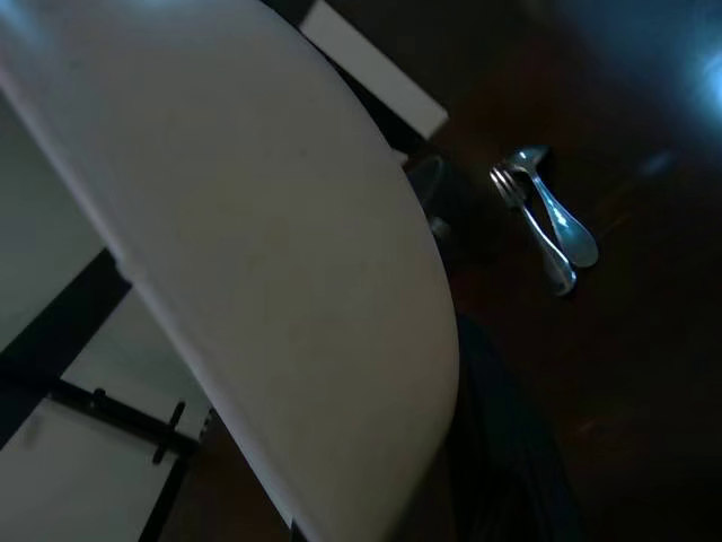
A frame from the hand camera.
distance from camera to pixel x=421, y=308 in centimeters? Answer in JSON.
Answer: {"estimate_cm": 6.9}
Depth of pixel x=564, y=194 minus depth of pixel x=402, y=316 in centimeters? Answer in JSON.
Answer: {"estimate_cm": 26.6}
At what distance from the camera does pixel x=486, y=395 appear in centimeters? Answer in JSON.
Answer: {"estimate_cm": 7.3}
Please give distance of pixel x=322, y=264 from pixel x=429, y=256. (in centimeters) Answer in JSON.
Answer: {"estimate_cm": 2.0}
